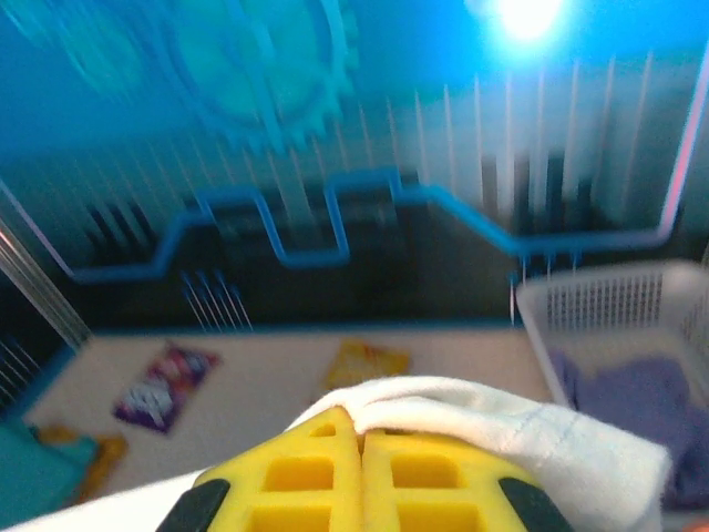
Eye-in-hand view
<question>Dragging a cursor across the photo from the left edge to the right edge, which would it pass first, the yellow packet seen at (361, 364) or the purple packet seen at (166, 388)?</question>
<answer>the purple packet</answer>
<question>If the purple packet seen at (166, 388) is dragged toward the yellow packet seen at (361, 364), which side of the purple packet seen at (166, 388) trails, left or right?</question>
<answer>left</answer>
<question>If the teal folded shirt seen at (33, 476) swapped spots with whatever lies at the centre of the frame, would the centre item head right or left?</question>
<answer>left</answer>
